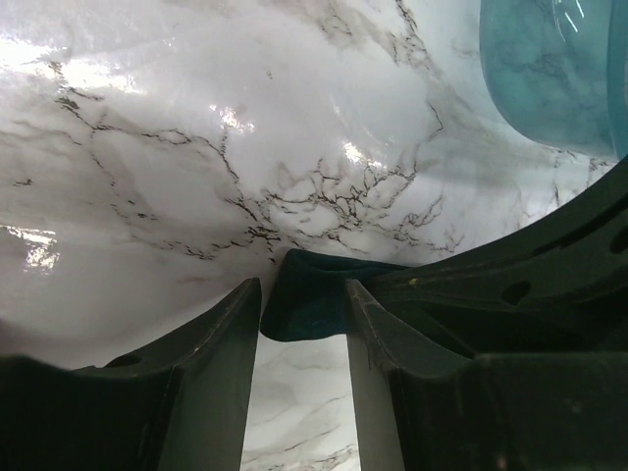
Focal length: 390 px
<question>Need depth of the surface at (93, 203) from the camera.
1: 4.9 in
2: 7.2 in</question>
<answer>1: 4.9 in</answer>
<question>What depth would a depth sensor at the camera report for the surface at (556, 349)?
1: 4.6 in
2: 1.0 in
3: 1.6 in
4: 2.8 in</question>
<answer>1: 4.6 in</answer>
<question>Depth-wise, the surface at (579, 241) or the surface at (308, 109): which comes first?
1: the surface at (308, 109)
2: the surface at (579, 241)</question>
<answer>2: the surface at (579, 241)</answer>
<question>Not the pixel distance, the real one: how far is the surface at (350, 315) from the surface at (510, 303)?
1: 1.8 in
2: 1.1 in
3: 3.0 in
4: 0.7 in</question>
<answer>1: 1.8 in</answer>
<question>Camera-to-surface at (350, 315) range?
1: 2.5 in
2: 4.7 in</question>
<answer>2: 4.7 in</answer>
<question>How much distance separates the camera from the surface at (457, 309)?
1: 5.3 in
2: 11.1 in</question>
<answer>1: 5.3 in</answer>
